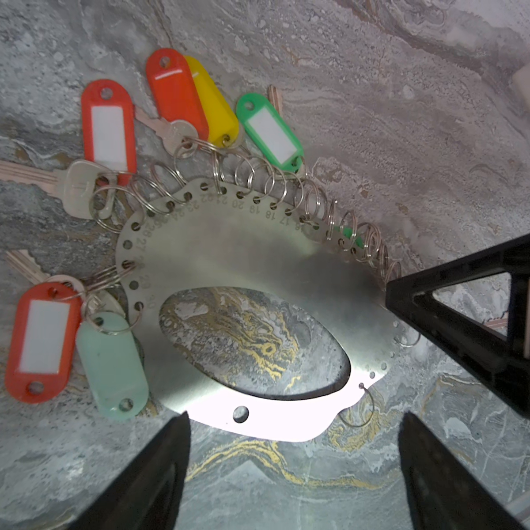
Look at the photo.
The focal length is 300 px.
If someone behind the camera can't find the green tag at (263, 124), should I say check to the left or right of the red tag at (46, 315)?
right

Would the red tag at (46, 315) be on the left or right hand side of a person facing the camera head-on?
right

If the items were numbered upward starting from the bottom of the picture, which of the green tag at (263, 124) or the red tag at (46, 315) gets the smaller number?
the red tag

